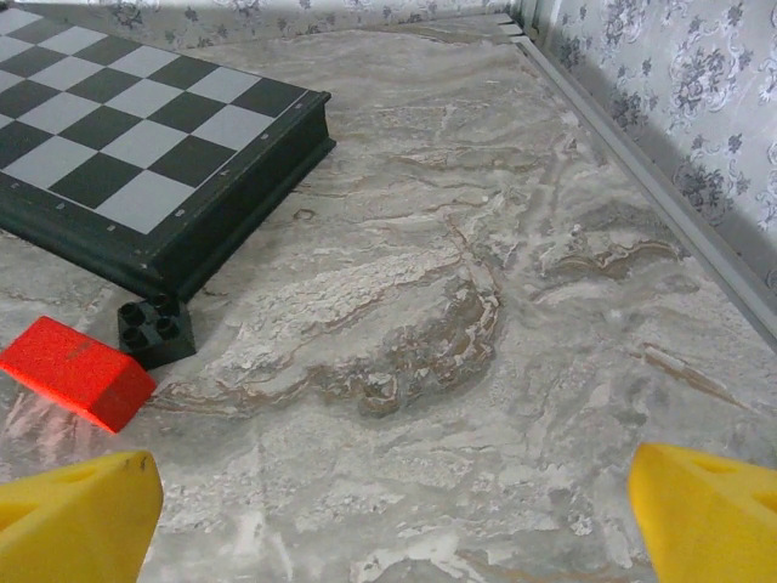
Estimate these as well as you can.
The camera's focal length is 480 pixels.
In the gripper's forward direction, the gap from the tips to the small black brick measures 137 mm.
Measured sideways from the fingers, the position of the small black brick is 118 mm left.
